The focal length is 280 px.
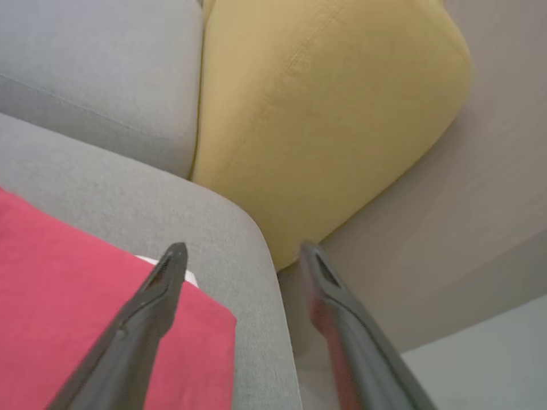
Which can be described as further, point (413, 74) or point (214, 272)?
point (413, 74)

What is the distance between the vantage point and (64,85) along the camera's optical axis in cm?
36.6

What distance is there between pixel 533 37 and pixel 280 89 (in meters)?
0.373

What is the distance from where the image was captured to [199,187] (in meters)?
0.387

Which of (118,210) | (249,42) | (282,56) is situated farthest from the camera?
(249,42)

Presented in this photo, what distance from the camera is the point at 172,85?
53.9cm

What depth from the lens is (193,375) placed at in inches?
6.26

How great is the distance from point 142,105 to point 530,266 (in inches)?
24.06

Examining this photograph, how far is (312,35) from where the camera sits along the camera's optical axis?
35.2 cm

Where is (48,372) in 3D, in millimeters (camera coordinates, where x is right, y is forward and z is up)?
(-101, 107, -75)

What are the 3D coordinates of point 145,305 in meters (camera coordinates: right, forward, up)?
(-0.035, 0.072, -0.028)

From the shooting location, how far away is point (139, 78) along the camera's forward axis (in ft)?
1.552

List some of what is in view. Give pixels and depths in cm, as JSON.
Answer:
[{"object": "garment", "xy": [15, 301], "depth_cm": 11.4}, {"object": "yellow backrest", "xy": [317, 114], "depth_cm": 39.4}]

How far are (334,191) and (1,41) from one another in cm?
53.0

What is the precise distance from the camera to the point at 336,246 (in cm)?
59.9

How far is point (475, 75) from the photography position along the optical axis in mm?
488

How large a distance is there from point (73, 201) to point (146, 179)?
10.0 cm

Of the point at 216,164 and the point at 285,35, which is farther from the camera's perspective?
the point at 216,164
